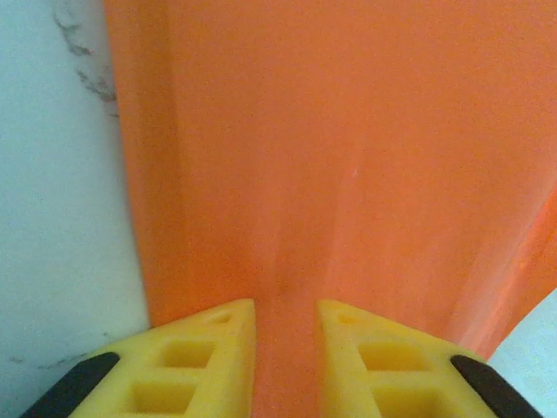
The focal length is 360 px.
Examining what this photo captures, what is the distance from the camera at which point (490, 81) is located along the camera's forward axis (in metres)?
0.110

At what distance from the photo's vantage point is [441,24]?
9.3cm

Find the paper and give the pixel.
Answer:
(356, 124)

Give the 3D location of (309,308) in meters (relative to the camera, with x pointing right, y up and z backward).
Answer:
(0.009, -0.030, -0.107)

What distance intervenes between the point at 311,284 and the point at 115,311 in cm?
5.5

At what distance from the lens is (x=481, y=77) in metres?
0.108

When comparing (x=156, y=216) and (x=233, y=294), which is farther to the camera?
(x=233, y=294)

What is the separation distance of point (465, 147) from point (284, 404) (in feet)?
0.342

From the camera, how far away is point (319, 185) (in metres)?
0.093

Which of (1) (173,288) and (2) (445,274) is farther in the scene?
(2) (445,274)

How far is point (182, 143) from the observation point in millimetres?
67

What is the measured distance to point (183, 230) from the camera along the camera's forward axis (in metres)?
0.073

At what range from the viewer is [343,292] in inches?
4.53

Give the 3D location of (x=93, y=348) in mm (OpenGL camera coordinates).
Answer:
(-34, -26, -66)

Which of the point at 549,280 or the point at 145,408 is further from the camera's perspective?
the point at 549,280

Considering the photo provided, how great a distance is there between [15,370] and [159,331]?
24mm

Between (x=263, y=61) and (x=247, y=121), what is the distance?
1.2 cm

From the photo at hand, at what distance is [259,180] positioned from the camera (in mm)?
82
